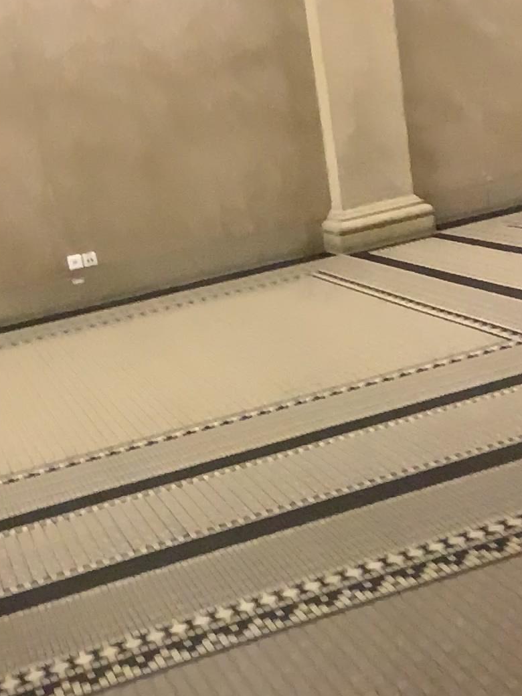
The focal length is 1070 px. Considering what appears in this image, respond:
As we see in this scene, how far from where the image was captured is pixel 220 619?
270 cm

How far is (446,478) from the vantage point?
11.2 ft

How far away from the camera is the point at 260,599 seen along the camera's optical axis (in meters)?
2.78

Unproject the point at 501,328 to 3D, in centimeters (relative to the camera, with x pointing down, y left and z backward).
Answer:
(-9, -107, -480)

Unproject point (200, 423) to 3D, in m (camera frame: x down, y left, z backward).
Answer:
(0.31, 0.25, -4.32)

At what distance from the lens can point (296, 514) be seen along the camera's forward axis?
10.9ft

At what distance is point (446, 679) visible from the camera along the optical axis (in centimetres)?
234

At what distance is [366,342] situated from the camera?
4.96 metres

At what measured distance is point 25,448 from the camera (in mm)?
4284

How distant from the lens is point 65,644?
8.94 ft

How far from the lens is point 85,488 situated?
3.83 m
